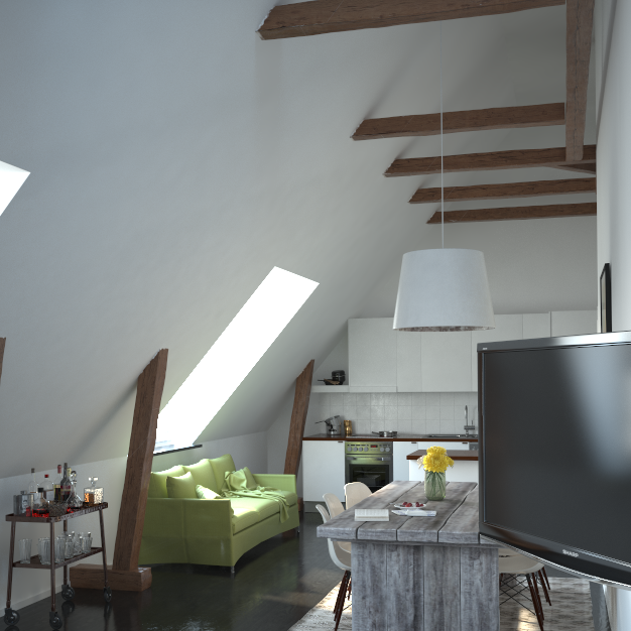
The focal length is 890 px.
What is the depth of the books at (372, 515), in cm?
535.8
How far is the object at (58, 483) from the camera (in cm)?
648.3
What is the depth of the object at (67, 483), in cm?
629.2
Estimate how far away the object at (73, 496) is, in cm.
618.8
